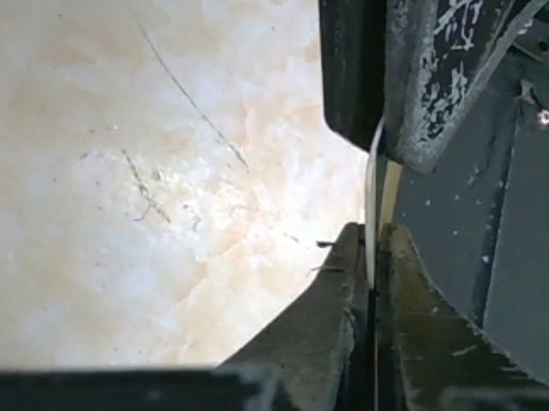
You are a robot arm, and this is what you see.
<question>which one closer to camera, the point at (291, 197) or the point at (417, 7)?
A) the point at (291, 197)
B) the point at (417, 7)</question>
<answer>B</answer>
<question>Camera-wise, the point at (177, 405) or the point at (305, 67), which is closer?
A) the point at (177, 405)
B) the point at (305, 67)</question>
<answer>A</answer>
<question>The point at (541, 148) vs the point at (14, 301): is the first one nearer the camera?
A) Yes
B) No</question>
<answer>B</answer>
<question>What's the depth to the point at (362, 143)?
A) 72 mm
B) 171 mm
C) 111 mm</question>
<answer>C</answer>
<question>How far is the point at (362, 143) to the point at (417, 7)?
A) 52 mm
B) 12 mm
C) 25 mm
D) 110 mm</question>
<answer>C</answer>
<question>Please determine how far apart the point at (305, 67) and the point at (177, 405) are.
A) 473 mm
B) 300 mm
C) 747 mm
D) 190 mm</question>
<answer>B</answer>
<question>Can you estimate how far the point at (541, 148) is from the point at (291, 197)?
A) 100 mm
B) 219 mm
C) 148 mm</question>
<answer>C</answer>
